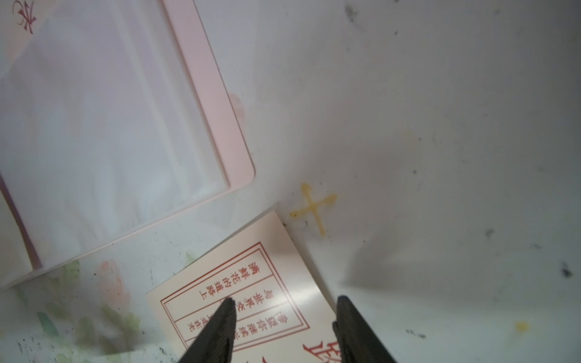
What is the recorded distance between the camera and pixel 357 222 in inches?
3.93

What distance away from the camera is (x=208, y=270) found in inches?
5.55

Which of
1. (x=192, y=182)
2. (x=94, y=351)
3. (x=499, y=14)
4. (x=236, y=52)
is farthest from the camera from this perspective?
(x=94, y=351)

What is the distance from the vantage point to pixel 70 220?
0.187 m

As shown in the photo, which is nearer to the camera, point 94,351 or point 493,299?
point 493,299

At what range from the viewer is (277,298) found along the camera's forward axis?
0.409 ft

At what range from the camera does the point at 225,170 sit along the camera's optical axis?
121 mm

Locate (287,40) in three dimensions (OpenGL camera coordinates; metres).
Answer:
(0.001, 0.066, -0.096)

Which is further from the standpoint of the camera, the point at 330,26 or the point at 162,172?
the point at 162,172

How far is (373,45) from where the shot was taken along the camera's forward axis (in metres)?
0.085

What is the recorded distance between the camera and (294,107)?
0.100 m

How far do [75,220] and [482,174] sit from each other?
0.290 meters

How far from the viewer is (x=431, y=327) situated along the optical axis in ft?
0.317

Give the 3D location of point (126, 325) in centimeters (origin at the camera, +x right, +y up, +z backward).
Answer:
(-14.9, -11.9, -19.0)

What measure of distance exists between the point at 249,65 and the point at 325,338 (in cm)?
14.6

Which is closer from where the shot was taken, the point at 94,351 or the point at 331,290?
the point at 331,290

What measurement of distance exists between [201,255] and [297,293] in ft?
0.228

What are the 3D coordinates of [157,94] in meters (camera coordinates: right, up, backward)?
(-0.079, 0.055, -0.126)

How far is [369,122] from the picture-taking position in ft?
0.296

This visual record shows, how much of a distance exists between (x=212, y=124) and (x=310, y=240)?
8.3 cm

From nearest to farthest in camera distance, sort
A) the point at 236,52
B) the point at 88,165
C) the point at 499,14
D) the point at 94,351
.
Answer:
1. the point at 499,14
2. the point at 236,52
3. the point at 88,165
4. the point at 94,351

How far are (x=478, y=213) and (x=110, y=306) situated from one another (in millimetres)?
286

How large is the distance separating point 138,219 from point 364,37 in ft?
0.589
